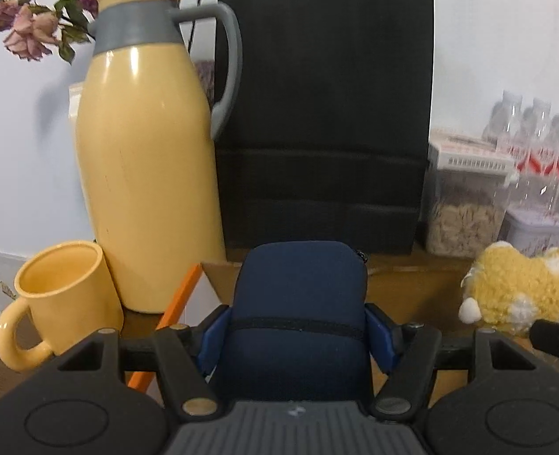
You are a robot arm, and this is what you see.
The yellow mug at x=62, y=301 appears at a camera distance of 223 millimetres.
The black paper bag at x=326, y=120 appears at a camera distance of 362 millimetres.
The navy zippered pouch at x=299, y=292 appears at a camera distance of 125 millimetres.
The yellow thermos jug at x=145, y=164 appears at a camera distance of 256 millimetres.
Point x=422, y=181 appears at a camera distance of 365 millimetres.
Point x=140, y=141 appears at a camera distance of 247 millimetres.
